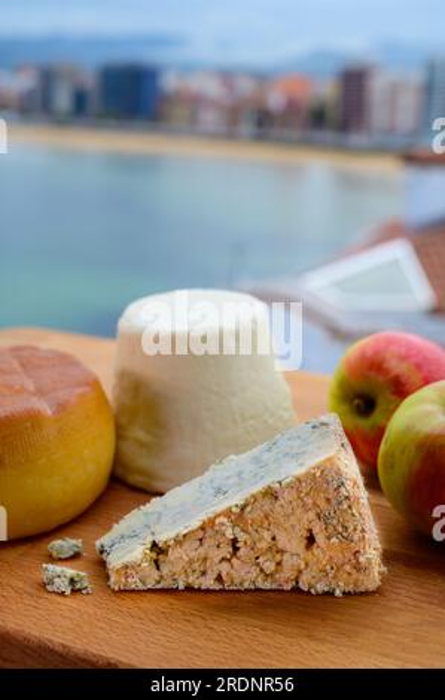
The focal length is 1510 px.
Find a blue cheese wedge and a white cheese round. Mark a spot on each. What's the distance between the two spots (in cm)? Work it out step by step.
Blue cheese wedge: pixel (258, 522), depth: about 60.6 cm
White cheese round: pixel (194, 385), depth: about 69.4 cm
Offset across the image: about 6.0 cm
Depth offset = 69.4 - 60.6 = 8.8 cm
Straight-line distance = sqrt(offset across the image^2 + depth offset^2) = sqrt(6.0^2 + 8.8^2) = 10.7 cm
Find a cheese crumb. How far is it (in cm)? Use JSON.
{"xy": [64, 580], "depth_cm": 61.4}
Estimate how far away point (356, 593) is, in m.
0.617
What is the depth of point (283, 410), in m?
0.723
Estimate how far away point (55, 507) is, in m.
0.649
